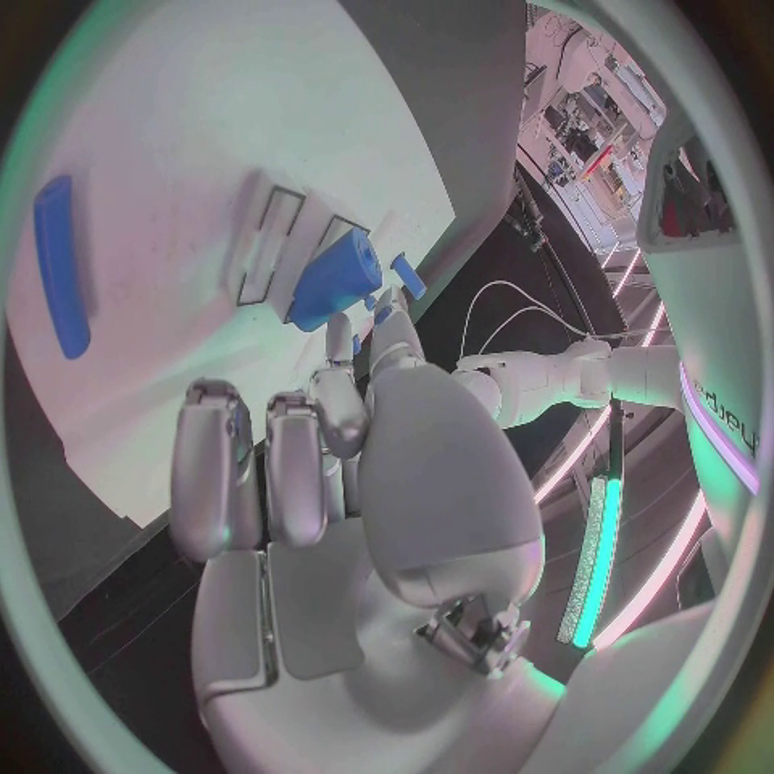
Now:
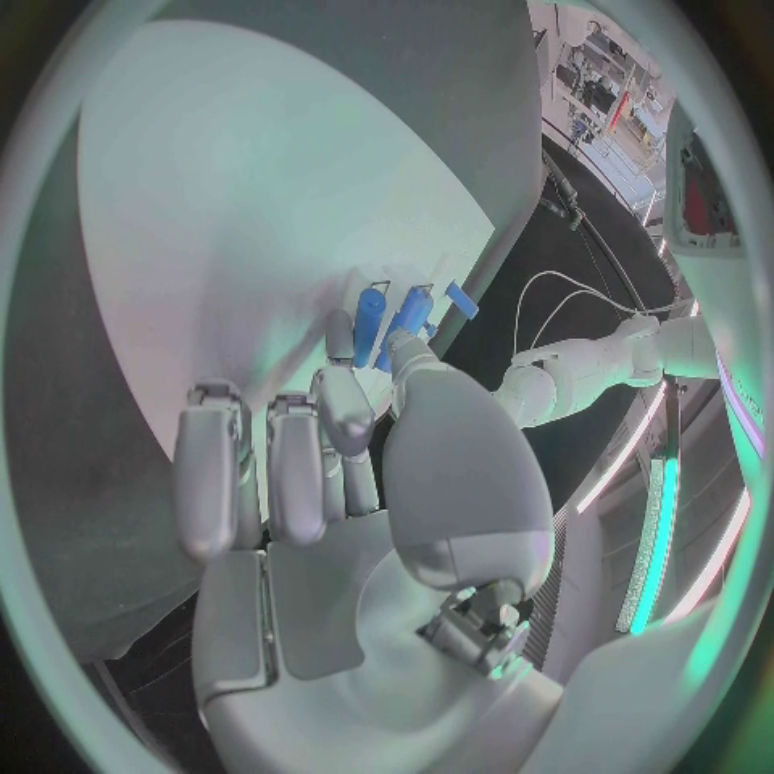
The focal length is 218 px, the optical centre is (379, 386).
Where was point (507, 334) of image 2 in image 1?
[455, 336]
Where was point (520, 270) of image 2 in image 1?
[476, 276]
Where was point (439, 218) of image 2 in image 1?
[391, 163]
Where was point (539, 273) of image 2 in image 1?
[494, 281]
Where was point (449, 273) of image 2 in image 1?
[396, 239]
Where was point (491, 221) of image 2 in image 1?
[453, 208]
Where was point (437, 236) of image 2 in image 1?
[387, 186]
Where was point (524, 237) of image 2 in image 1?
[485, 246]
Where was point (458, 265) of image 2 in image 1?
[409, 236]
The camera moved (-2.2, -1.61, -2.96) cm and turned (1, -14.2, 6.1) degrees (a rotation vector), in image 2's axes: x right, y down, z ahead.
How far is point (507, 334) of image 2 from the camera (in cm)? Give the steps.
Same point in image 1: (455, 336)
Lens distortion: too large to triangulate
Depth by eye: about 67.1 cm
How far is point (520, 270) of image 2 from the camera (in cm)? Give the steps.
Same point in image 1: (476, 276)
Lens distortion: too large to triangulate
Depth by eye: about 58.2 cm
